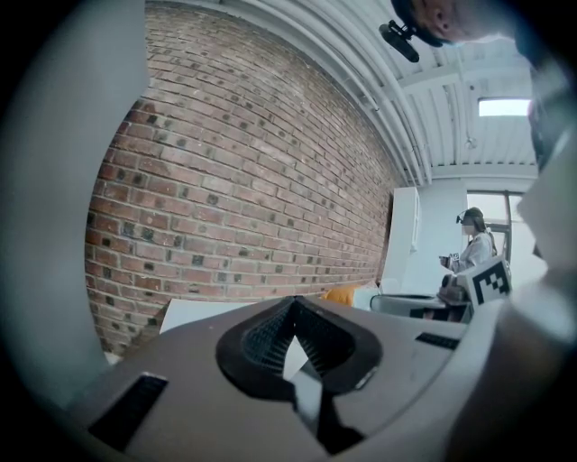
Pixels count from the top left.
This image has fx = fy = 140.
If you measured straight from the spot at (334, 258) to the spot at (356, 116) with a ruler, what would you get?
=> ~1309mm
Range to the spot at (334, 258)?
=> I'd say 882mm.
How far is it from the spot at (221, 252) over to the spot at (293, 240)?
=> Best guess: 344mm.
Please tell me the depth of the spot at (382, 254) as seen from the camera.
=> Its depth is about 1411mm.
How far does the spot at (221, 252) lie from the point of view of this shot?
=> Depth: 498mm.
